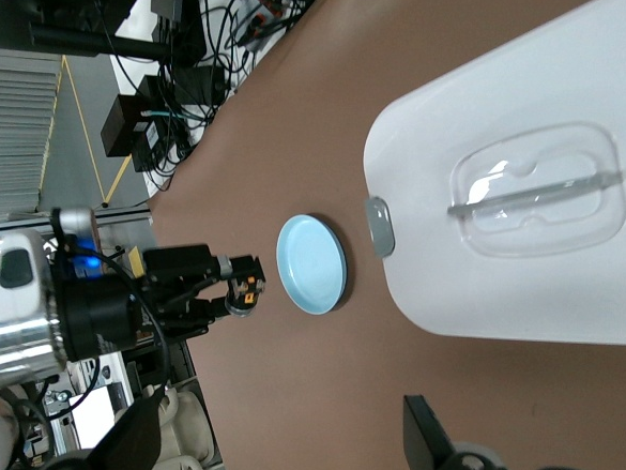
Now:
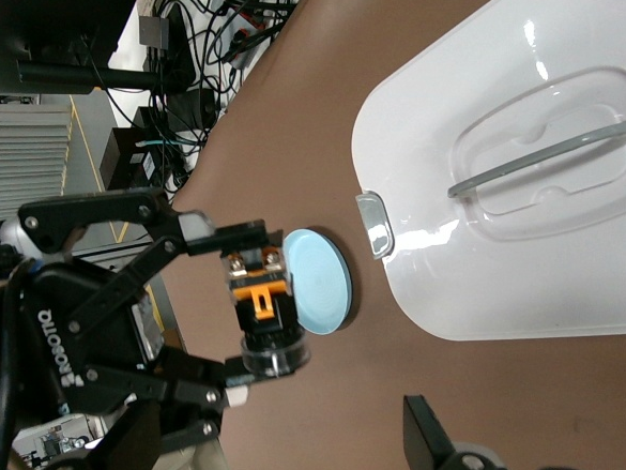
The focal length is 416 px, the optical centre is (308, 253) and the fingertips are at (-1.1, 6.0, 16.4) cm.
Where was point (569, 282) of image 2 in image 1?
[540, 296]
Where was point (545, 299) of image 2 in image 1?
[518, 308]
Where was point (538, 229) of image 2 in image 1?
[520, 250]
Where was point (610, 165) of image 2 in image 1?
[583, 205]
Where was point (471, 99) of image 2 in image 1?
[475, 129]
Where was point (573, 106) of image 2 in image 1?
[559, 150]
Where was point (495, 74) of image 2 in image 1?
[499, 112]
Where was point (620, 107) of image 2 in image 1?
[596, 158]
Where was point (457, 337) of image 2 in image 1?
[441, 332]
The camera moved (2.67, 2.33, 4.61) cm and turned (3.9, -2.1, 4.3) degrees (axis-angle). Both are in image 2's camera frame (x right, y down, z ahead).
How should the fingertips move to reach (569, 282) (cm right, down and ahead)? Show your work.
In image 1: (540, 296)
Lens distortion: small
With the camera's turn undone = (540, 296) rotated by (-3.9, 2.1, -4.3) degrees = (566, 307)
Disparity in y = 307 − 282 = 25 px
Pixels from centre = 307 − 253 = 54 px
Depth = (focal length × move down − pixels from centre × move ahead) / disparity = (416 × 2.33 − 54 × 4.61) / 25 = (969.28 − 248.94) / 25 = 720.34 / 25 = 28.8 cm
Right of the camera ≈ 18.3 cm
Down from the camera ≈ 2.0 cm
From the fingertips = (right, down, depth) − fingertips = (18.3, 2.0, 28.8) − (-1.1, 6.0, 16.4) = (19.4, -4.0, 12.4) cm
Would the fingertips close on that exact spot? no
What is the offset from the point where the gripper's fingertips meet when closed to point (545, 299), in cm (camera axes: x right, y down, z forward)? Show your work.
In image 1: (518, 308)
Lens distortion: small
With the camera's turn undone = (518, 308) rotated by (-3.9, 2.1, -4.3) degrees = (545, 321)
Disparity in y = 321 − 299 = 22 px
Pixels from centre = 321 − 253 = 68 px
Depth = (focal length × move down − pixels from centre × move ahead) / disparity = (416 × 2.33 − 68 × 4.61) / 22 = (969.28 − 313.48) / 22 = 655.8 / 22 = 29.8 cm
Right of the camera = (x − centre x) × depth / focal length = (545 − 308) × 29.8 / 416 = 17.0 cm
Down from the camera = (y − centre y) × depth / focal length = (299 − 253) × 29.8 / 416 = 3.3 cm
From the fingertips = (right, down, depth) − fingertips = (17.0, 3.3, 29.8) − (-1.1, 6.0, 16.4) = (18.1, -2.7, 13.4) cm
Would the fingertips close on that exact spot? no
